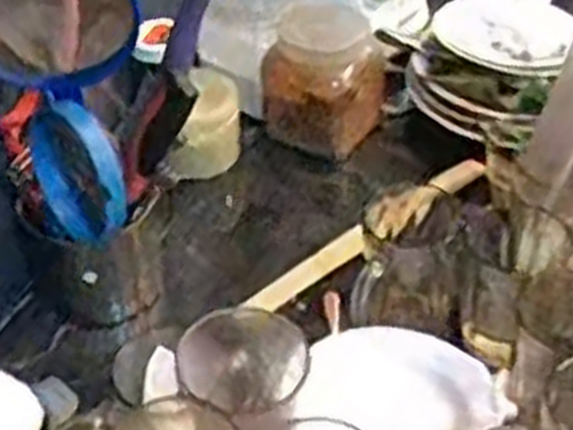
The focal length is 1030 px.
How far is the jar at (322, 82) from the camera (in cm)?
104.1
